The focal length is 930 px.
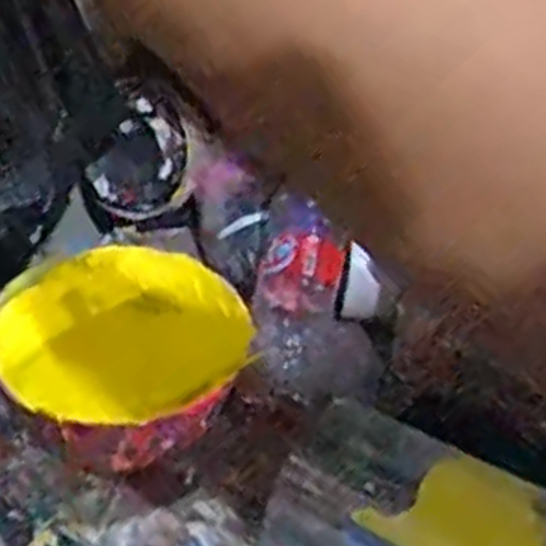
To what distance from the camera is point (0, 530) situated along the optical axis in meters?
0.584

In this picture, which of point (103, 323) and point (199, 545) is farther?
point (103, 323)

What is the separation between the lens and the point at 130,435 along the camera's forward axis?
55.9 cm

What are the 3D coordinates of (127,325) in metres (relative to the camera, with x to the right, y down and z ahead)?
(-0.106, 0.038, 0.681)

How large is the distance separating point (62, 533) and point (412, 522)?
0.698 ft

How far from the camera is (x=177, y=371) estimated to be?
2.182 feet

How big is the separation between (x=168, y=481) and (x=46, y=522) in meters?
0.082

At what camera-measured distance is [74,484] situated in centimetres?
59.2

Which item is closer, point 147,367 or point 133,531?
point 133,531

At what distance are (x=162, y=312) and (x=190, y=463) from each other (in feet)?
0.375

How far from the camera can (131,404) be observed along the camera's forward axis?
657 mm

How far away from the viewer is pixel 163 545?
57.8 centimetres

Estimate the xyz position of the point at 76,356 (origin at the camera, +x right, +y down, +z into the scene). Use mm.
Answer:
(-141, 60, 670)

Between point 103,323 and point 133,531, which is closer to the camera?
point 133,531

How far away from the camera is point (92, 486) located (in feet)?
1.954

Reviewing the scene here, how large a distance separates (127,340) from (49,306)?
6.1cm

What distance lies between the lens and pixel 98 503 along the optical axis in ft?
1.953

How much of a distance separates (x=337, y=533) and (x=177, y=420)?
113mm

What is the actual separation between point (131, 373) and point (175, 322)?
0.048 metres

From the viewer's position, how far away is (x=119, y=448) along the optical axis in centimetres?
56.3

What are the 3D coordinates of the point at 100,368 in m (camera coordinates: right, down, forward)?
(-0.124, 0.068, 0.670)
